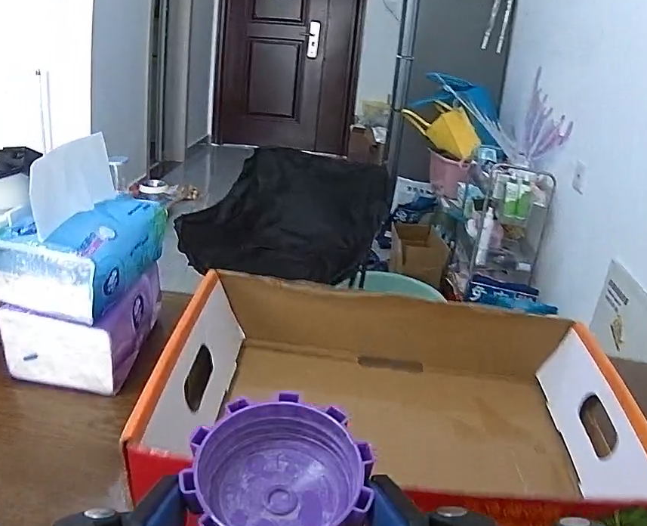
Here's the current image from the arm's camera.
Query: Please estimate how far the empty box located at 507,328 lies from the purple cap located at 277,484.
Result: Roughly 0.376 m
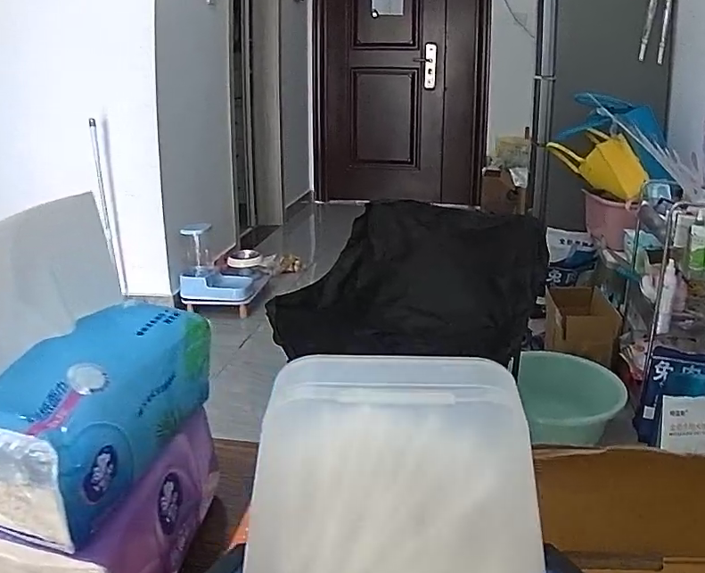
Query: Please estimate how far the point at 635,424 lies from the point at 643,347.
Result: Roughly 0.246 m
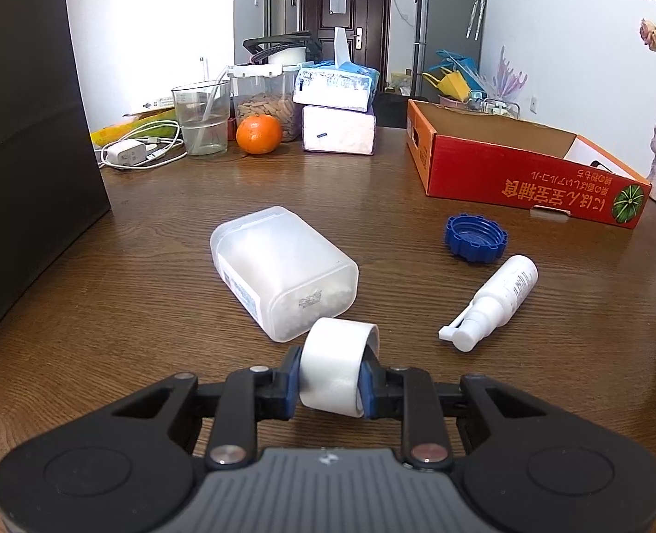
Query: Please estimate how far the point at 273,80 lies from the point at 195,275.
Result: Roughly 0.347 m
